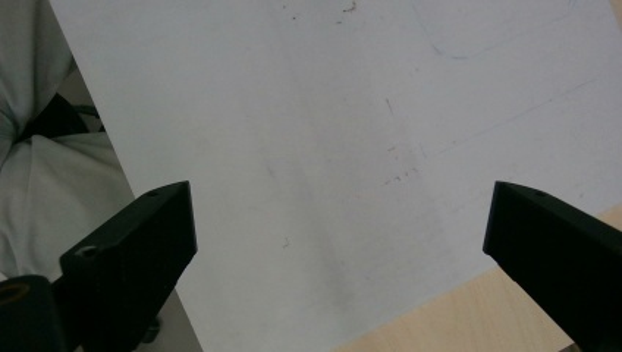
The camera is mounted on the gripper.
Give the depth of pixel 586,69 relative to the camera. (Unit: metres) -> 0.323 meters.
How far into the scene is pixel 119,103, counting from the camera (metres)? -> 0.269 meters.
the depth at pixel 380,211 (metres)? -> 0.292 meters.
